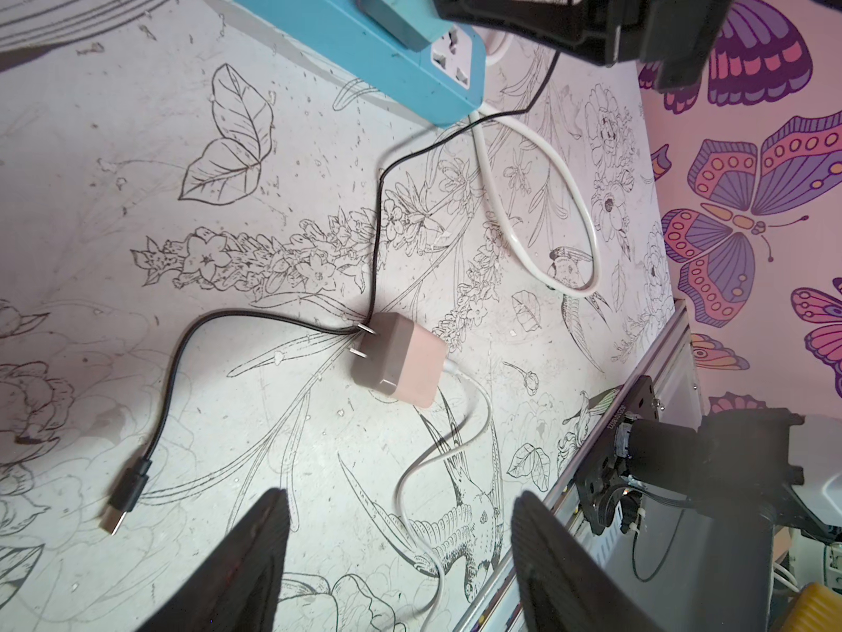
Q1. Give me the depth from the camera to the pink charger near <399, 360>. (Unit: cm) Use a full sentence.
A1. The pink charger near <399, 360> appears at a camera distance of 19.0 cm.

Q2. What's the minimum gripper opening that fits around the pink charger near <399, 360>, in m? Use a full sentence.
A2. To fit around the pink charger near <399, 360>, the fingers should spread 0.051 m.

